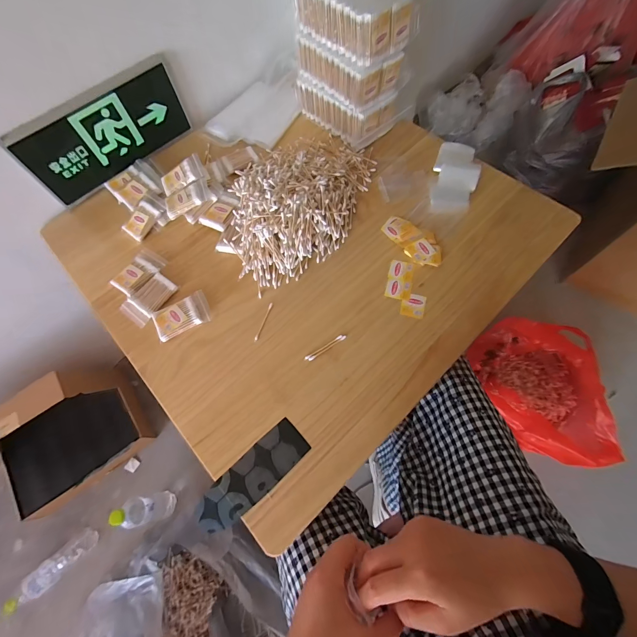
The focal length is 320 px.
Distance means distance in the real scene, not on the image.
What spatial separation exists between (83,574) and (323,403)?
0.936 meters

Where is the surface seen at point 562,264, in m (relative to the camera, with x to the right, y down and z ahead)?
(0.951, -0.213, 1.231)

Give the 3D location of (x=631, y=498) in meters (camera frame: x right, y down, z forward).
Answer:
(0.968, 0.558, 0.976)

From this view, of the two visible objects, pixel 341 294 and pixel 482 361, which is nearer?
pixel 341 294

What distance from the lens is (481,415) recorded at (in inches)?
19.51

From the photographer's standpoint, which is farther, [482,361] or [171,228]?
[482,361]

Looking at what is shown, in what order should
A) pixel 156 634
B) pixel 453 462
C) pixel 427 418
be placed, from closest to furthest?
1. pixel 453 462
2. pixel 427 418
3. pixel 156 634

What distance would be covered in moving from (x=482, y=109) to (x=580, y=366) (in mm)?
1358

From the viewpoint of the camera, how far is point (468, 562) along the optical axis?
27.1 cm

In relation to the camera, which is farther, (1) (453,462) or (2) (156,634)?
(2) (156,634)

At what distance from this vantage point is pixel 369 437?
46.9 cm

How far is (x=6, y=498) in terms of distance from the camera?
3.067 ft

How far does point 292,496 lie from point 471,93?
74.93 inches

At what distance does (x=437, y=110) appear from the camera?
5.023 feet

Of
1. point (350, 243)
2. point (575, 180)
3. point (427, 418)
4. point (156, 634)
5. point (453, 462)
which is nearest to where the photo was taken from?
point (453, 462)

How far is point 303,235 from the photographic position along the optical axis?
56.8cm

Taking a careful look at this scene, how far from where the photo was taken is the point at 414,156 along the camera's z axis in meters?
0.707

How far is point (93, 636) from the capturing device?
2.312 ft

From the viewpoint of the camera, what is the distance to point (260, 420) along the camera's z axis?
480mm

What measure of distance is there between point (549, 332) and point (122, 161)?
1192 millimetres

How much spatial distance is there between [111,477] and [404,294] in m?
0.993

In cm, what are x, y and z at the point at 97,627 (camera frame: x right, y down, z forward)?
(-49.0, 68.3, 69.8)

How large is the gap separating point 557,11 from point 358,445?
2039 mm
